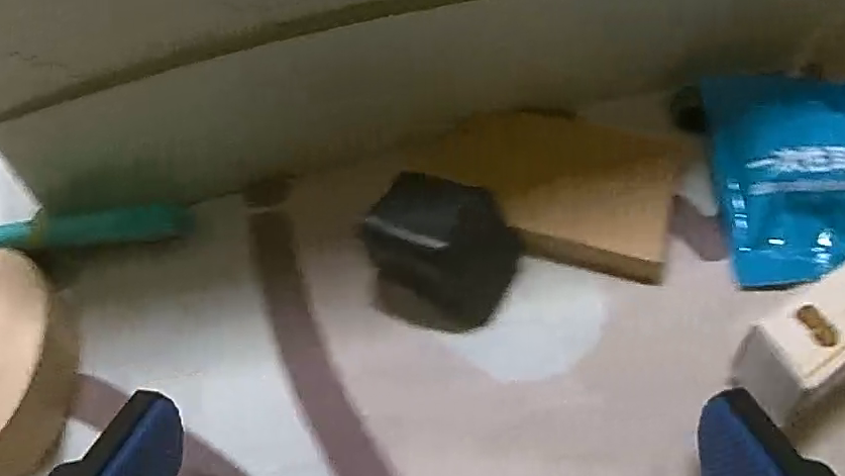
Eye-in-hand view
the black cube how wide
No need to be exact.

Looks like 35mm.

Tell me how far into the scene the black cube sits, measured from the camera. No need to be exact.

Approximately 129mm.

